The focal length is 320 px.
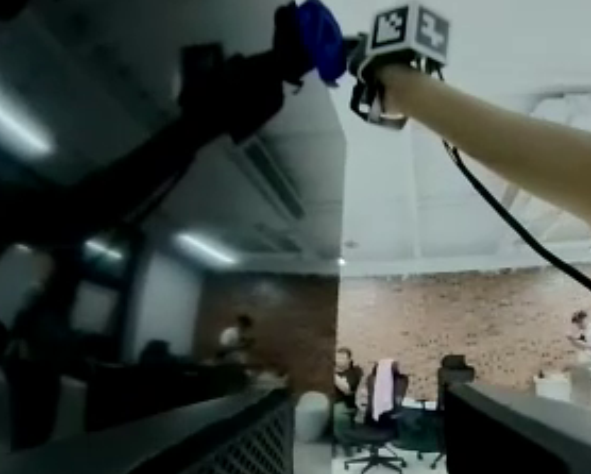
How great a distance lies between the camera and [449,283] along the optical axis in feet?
13.305

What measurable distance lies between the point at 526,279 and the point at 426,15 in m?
4.475

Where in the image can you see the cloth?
[315, 39]

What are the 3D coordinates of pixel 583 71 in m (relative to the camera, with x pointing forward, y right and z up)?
(1.313, 1.693, 1.039)

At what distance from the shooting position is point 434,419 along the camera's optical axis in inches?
115.58

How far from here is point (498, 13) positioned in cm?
119.9

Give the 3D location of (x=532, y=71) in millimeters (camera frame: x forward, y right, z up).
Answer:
(1446, 1370, 1019)

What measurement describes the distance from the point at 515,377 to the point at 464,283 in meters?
1.413

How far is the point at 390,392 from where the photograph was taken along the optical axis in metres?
3.244

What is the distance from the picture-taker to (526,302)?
346.2 centimetres

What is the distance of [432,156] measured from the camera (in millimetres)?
2429

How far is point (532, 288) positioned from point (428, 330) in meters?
1.551

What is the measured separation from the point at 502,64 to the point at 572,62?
45.2 cm

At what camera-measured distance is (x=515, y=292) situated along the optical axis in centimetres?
358.5

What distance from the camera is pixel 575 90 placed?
57.41 inches
